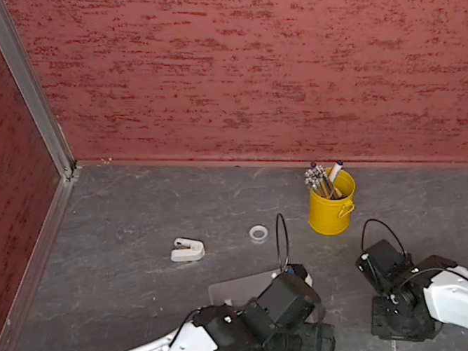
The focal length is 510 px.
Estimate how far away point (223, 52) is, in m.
1.026
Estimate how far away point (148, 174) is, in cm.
122.1
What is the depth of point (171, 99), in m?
1.119
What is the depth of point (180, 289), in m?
1.022
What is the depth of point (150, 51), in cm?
102.9
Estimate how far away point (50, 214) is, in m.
1.200
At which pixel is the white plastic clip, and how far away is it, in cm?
(184, 250), 105.4 cm
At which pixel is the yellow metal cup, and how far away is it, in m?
(328, 215), 1.060 m
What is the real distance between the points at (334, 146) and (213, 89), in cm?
32.7
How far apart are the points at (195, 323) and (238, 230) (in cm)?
53.9
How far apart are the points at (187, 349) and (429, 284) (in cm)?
31.1
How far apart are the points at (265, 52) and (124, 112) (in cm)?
36.4
